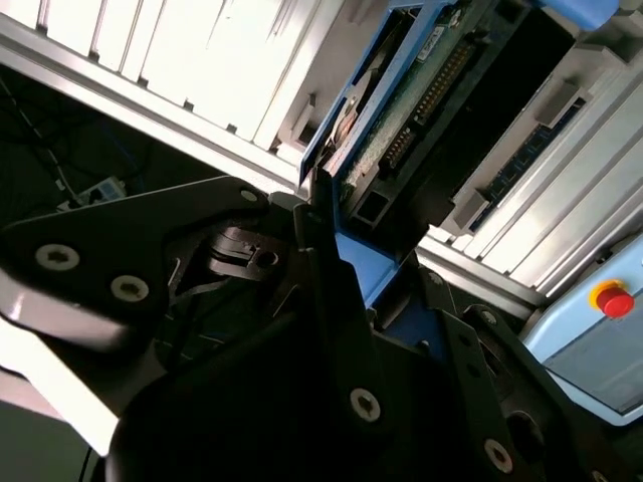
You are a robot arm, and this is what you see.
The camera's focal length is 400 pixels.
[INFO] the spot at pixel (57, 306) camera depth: 6cm
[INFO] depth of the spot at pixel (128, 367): 7cm
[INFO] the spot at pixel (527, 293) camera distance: 44cm
